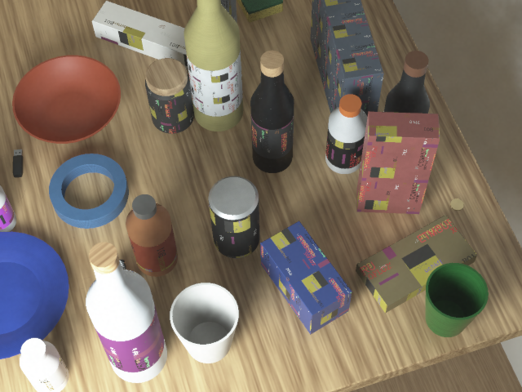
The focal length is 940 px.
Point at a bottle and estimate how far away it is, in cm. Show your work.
Pixel: (152, 236)
Opposite edges: (130, 241), (172, 229)
Apparent span = sqrt((172 - 130)**2 + (241 - 229)**2) = 44 px
True span ~ 5.6 cm
Depth = focal length * true span / apparent span = 940 * 5.6 / 44 = 119.6 cm
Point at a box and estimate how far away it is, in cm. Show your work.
Pixel: (413, 262)
Opposite edges: (369, 289), (461, 236)
Apparent span = sqrt((461 - 369)**2 + (289 - 236)**2) = 106 px
True span ~ 15.3 cm
Depth = focal length * true span / apparent span = 940 * 15.3 / 106 = 135.7 cm
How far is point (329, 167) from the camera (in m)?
1.395
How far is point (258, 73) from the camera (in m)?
1.483
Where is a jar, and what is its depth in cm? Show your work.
Pixel: (169, 95)
Opposite edges: (149, 99), (190, 91)
Apparent span = sqrt((190 - 149)**2 + (99 - 91)**2) = 42 px
True span ~ 6.1 cm
Depth = focal length * true span / apparent span = 940 * 6.1 / 42 = 136.5 cm
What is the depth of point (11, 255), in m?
1.321
